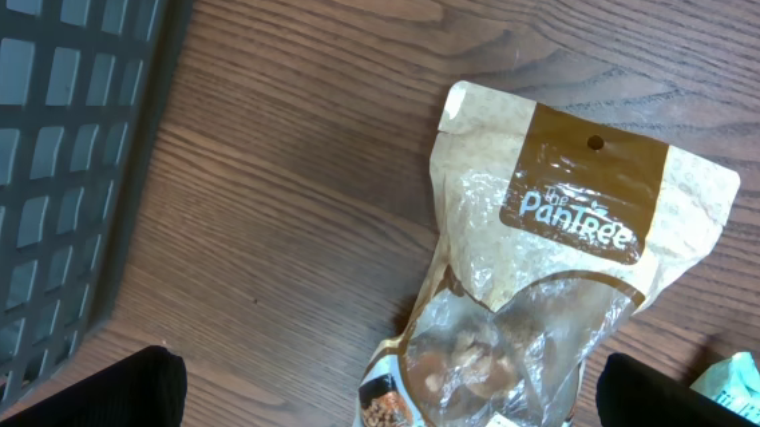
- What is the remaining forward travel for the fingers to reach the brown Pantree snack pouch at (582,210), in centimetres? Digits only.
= 12.2
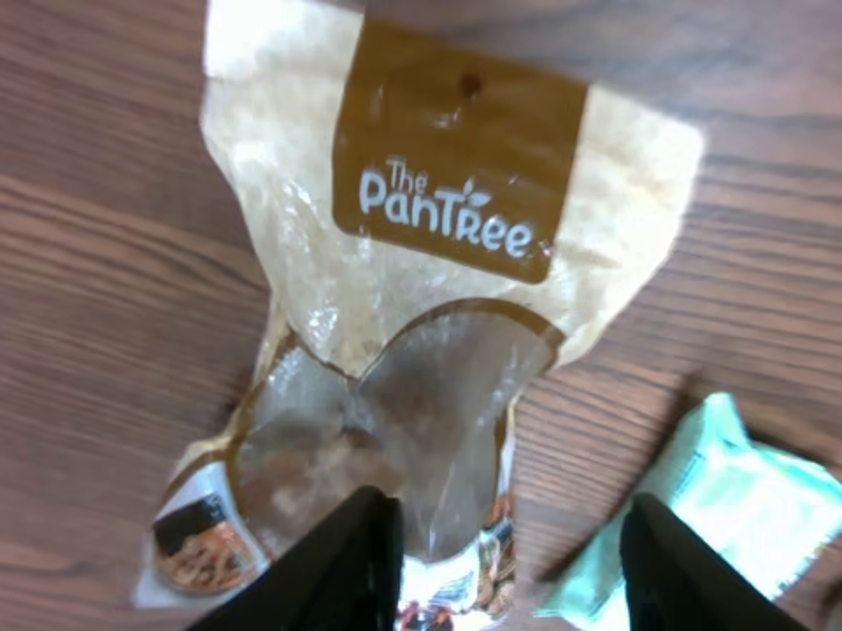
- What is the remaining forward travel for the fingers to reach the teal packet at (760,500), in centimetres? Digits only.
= 8.9
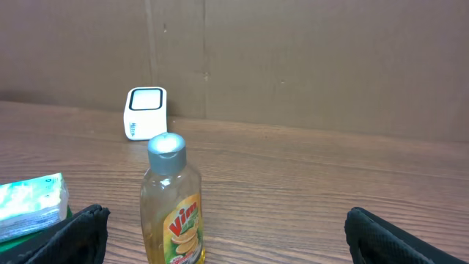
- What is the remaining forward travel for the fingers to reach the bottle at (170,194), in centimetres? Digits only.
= 8.6
